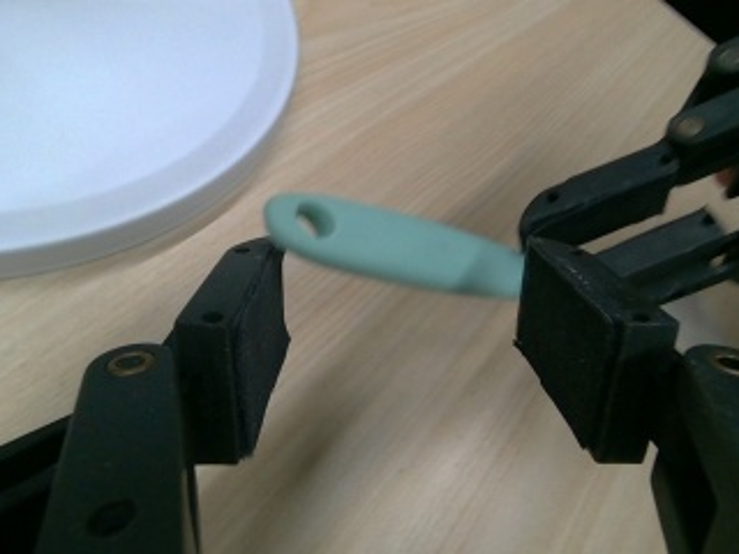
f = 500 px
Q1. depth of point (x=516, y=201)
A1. 8 inches

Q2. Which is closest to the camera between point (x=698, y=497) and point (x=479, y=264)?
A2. point (x=698, y=497)

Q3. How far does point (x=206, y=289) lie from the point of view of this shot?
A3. 3 inches

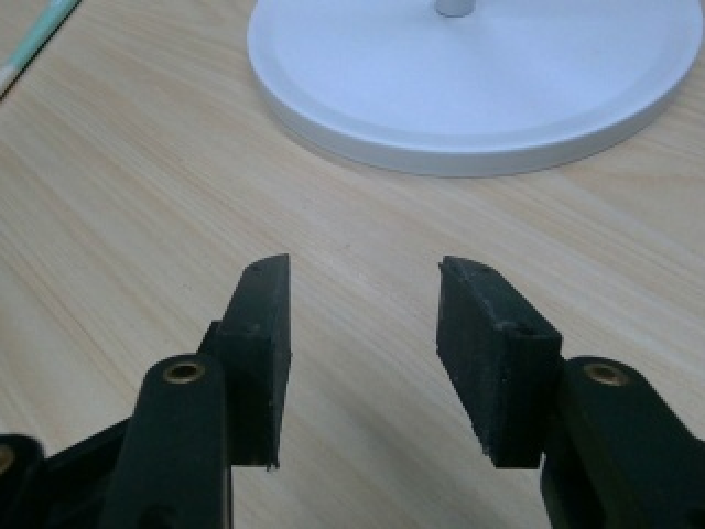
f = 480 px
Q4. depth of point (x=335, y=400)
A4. 6 inches

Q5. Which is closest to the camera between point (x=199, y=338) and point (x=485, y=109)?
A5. point (x=199, y=338)

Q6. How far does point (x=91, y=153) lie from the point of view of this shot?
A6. 8 inches

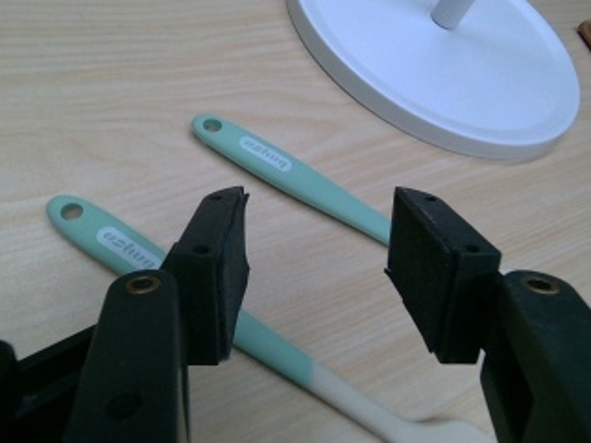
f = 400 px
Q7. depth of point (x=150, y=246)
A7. 6 inches

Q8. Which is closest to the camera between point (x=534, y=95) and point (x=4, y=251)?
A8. point (x=4, y=251)

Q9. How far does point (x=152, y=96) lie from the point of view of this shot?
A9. 7 inches

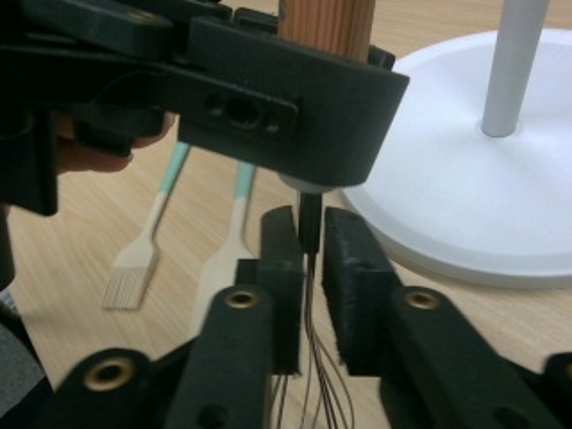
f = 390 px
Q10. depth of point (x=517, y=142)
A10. 9 inches

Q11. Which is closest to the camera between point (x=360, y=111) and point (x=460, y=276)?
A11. point (x=360, y=111)

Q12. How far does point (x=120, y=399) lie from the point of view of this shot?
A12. 2 inches

